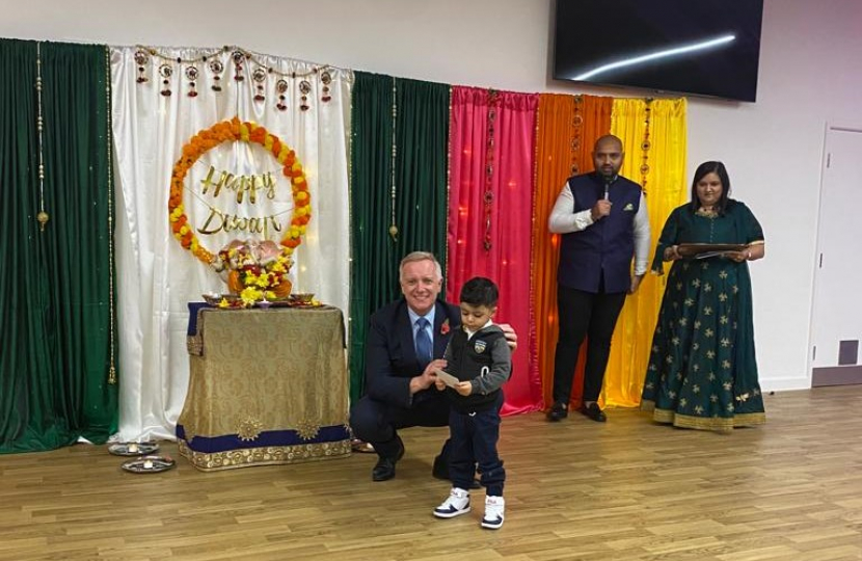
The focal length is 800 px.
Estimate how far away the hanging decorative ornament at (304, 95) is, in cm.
440.2
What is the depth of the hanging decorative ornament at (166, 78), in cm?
410.9
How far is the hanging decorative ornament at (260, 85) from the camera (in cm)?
430.9
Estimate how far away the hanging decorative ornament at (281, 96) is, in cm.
435.9
